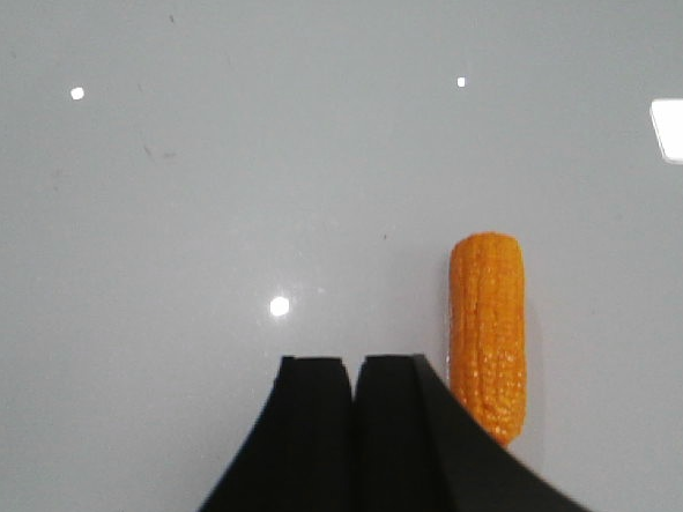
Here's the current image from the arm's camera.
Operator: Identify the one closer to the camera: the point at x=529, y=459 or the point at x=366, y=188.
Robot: the point at x=529, y=459
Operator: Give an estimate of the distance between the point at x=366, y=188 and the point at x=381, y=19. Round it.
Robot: 23 centimetres
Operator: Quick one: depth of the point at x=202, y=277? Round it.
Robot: 39 centimetres
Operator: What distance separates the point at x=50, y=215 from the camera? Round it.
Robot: 44 centimetres
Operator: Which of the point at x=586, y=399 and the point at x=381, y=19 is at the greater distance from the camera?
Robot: the point at x=381, y=19
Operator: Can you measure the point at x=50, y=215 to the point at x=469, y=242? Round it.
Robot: 32 centimetres
